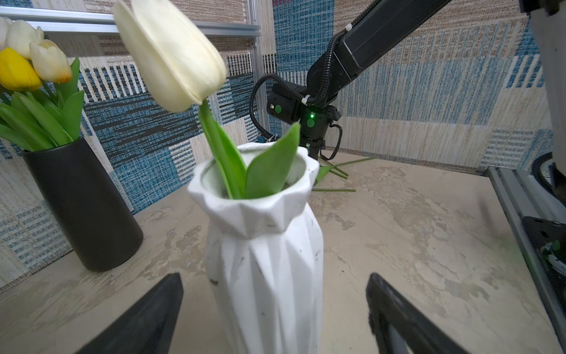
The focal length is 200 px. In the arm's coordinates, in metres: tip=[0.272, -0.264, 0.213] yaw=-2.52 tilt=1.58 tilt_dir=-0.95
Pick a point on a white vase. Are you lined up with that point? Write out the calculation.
White vase: pixel (264, 239)
Going straight down, the gripper lands at: (275, 314)
Offset right in the image ~ -0.001 m
Offset up in the image ~ 0.014 m
Image right, in the arm's axes = (cos(yaw), sin(yaw)) = (cos(-2.52), sin(-2.52)) = (-0.813, -0.582)
Image up, in the arm's axes = (-sin(yaw), cos(yaw)) = (0.582, -0.813)
Move = offset right * image right + offset up * image up = -0.001 * (-0.813, -0.582) + 0.014 * (0.582, -0.813) = (0.009, -0.011) m
Goal = tip + move = (0.272, -0.264) + (0.009, -0.011) = (0.281, -0.275) m
Distance to move = sqrt(0.009**2 + (-0.011)**2) = 0.014 m
Lined up (within 0.02 m)? 0.014 < 0.02, so yes
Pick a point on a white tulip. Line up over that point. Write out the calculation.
White tulip: pixel (179, 62)
Going straight down, the gripper lands at: (275, 314)
Offset right in the image ~ -0.024 m
Offset up in the image ~ 0.025 m
Image right, in the arm's axes = (cos(yaw), sin(yaw)) = (cos(-2.52), sin(-2.52)) = (-0.813, -0.582)
Image up, in the arm's axes = (-sin(yaw), cos(yaw)) = (0.582, -0.813)
Move = offset right * image right + offset up * image up = -0.024 * (-0.813, -0.582) + 0.025 * (0.582, -0.813) = (0.034, -0.006) m
Goal = tip + move = (0.272, -0.264) + (0.034, -0.006) = (0.306, -0.270) m
Distance to move = sqrt(0.034**2 + (-0.006)**2) = 0.035 m
Lined up already (within 0.02 m)? 0.035 >= 0.02, so no
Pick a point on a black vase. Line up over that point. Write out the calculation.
Black vase: pixel (89, 208)
Going straight down, the gripper lands at: (275, 314)
Offset right in the image ~ -0.300 m
Offset up in the image ~ 0.203 m
Image right, in the arm's axes = (cos(yaw), sin(yaw)) = (cos(-2.52), sin(-2.52)) = (-0.813, -0.582)
Image up, in the arm's axes = (-sin(yaw), cos(yaw)) = (0.582, -0.813)
Move = offset right * image right + offset up * image up = -0.300 * (-0.813, -0.582) + 0.203 * (0.582, -0.813) = (0.362, 0.010) m
Goal = tip + move = (0.272, -0.264) + (0.362, 0.010) = (0.634, -0.254) m
Distance to move = sqrt(0.362**2 + 0.010**2) = 0.362 m
Lined up already (within 0.02 m)? 0.362 >= 0.02, so no
